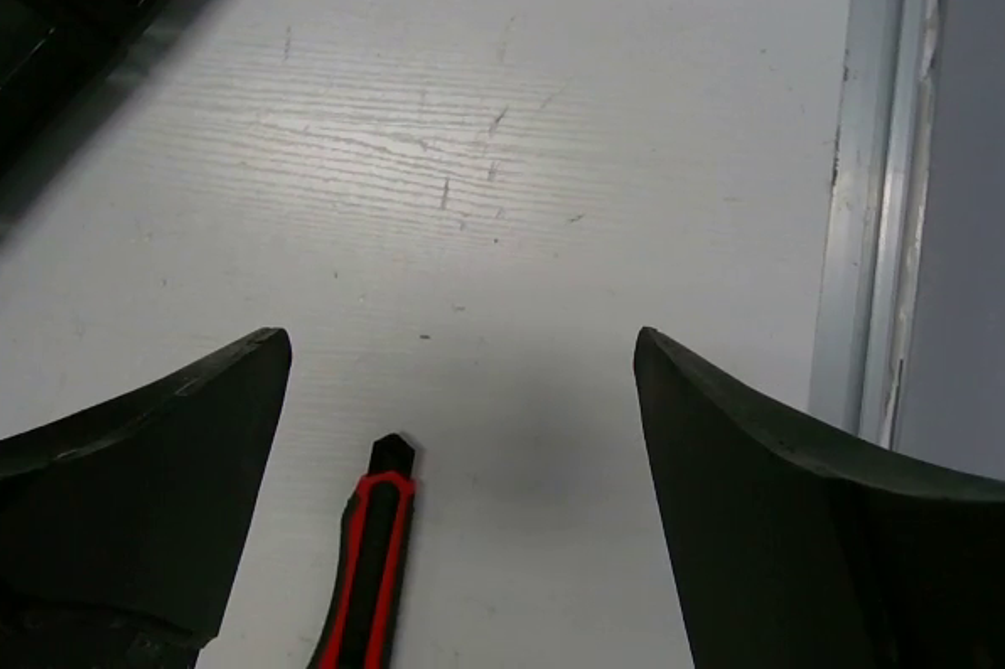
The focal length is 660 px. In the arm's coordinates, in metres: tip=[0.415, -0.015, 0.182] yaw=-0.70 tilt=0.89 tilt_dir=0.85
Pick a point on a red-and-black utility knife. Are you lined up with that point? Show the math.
Red-and-black utility knife: pixel (358, 631)
Spot straight below the gripper: (468, 310)
Offset right in the image ≈ -0.050 m
Offset up in the image ≈ -0.148 m
Image right, in the arm's axes = (cos(yaw), sin(yaw)) = (cos(-0.70), sin(-0.70)) = (0.765, -0.644)
Image up, in the arm's axes = (-sin(yaw), cos(yaw)) = (0.644, 0.765)
Move = offset right · image right + offset up · image up = -0.050 · (0.765, -0.644) + (-0.148) · (0.644, 0.765) = (-0.134, -0.081) m
New position = tip + move = (0.415, -0.015) + (-0.134, -0.081) = (0.281, -0.096) m
Distance to move = √((-0.134)² + (-0.081)²) = 0.157 m
Lined up (within 0.02 m)? 0.157 ≥ 0.02, so no
